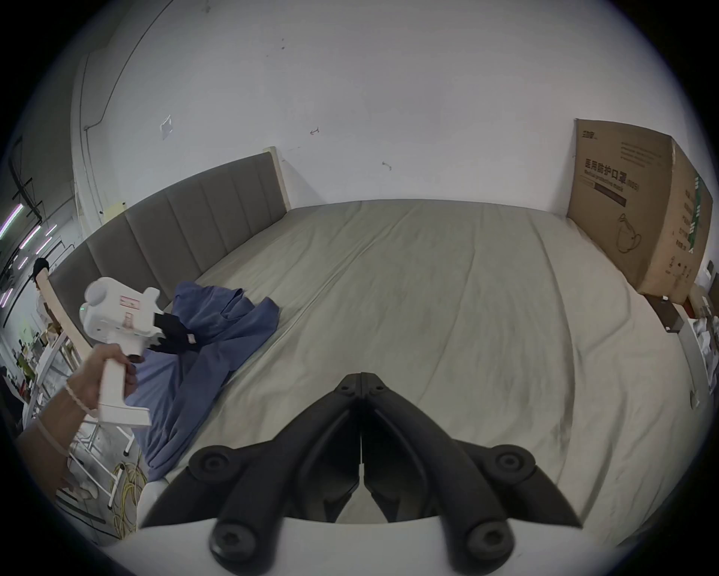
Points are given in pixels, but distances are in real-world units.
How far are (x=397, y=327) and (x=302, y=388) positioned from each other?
17.6cm

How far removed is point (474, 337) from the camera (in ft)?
0.97

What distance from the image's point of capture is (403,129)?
0.74m

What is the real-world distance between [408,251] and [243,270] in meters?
0.49

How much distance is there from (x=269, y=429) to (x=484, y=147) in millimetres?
1110

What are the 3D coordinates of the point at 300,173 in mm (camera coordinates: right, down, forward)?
(-313, -613, 999)

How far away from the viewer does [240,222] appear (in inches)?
31.76

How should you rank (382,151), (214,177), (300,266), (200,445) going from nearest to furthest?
1. (200,445)
2. (300,266)
3. (214,177)
4. (382,151)

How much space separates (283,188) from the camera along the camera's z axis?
1055mm

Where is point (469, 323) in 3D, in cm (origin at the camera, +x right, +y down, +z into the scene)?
(18.2, 5.7, 32.0)

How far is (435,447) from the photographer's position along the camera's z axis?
0.05 metres

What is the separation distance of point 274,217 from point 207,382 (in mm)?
911

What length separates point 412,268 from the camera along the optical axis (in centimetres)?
46.6

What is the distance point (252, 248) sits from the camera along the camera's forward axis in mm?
737

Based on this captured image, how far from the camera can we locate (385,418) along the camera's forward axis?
2.81 inches

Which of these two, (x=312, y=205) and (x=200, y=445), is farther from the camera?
(x=312, y=205)

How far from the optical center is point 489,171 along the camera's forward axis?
0.72 metres

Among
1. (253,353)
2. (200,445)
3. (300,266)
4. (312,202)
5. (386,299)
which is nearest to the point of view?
(200,445)

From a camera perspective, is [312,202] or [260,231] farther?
[312,202]

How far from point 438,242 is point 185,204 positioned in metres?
0.85

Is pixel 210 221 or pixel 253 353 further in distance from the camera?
pixel 210 221

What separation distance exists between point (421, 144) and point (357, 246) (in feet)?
1.95

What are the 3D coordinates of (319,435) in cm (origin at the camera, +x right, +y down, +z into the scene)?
(-1.4, 5.0, 6.1)
